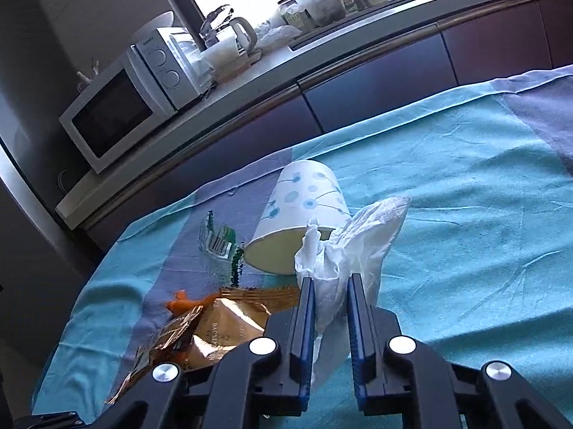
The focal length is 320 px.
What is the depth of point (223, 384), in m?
0.062
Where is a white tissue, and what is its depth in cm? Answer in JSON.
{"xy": [362, 228], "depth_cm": 14.0}
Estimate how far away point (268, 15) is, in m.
1.028
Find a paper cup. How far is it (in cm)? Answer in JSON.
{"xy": [298, 214], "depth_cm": 21.4}
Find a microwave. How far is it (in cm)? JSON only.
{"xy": [131, 105], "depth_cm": 74.0}
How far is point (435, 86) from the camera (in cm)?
65.0
